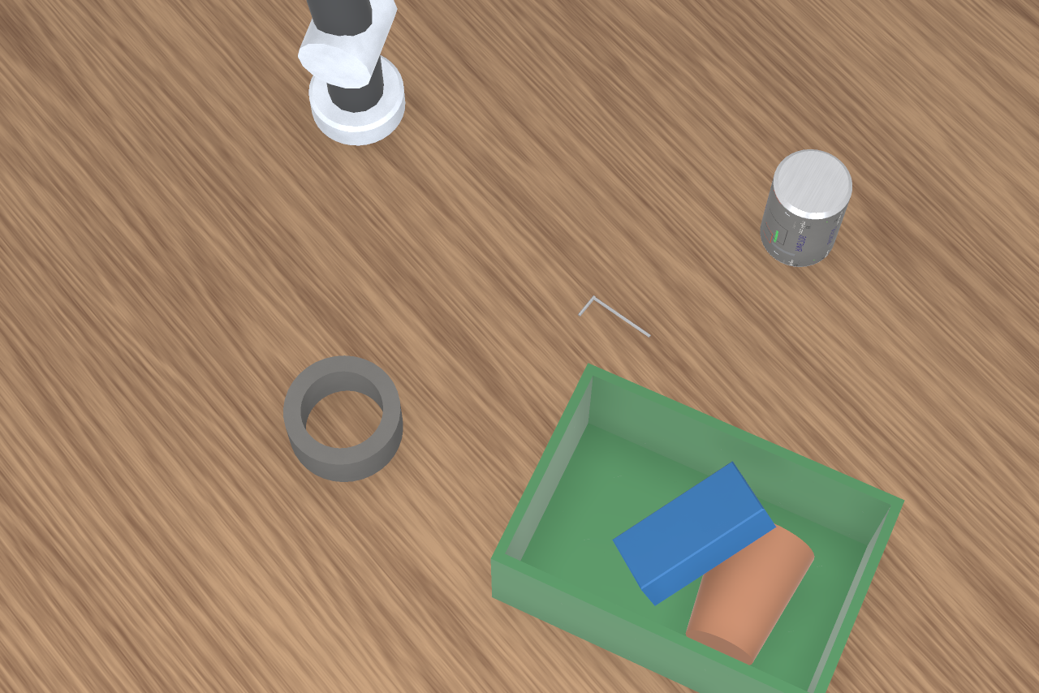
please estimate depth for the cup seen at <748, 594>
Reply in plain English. About 162 cm from the camera.
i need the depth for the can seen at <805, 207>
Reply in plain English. I'd say 174 cm.
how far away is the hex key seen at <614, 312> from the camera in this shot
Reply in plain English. The camera is 181 cm from the hex key seen at <614, 312>.
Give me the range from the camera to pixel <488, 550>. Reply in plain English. Maybe 172 cm.
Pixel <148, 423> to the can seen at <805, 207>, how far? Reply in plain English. The distance is about 65 cm.
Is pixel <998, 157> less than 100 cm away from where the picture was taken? No.
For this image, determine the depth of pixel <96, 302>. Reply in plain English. About 182 cm from the camera.
